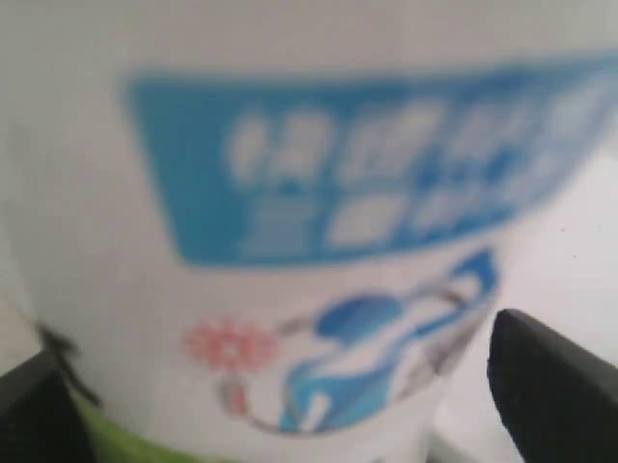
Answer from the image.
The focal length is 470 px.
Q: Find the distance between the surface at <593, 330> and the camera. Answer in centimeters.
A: 15.9
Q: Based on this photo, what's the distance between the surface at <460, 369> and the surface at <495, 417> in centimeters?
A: 1.5
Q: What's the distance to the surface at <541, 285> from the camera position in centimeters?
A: 17.1
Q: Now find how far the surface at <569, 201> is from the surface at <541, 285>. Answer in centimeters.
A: 5.4
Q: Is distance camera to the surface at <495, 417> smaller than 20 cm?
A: Yes
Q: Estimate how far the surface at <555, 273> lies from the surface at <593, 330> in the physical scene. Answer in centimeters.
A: 2.4
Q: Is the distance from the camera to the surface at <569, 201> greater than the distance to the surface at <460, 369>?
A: Yes
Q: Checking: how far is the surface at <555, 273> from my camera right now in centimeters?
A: 17.6
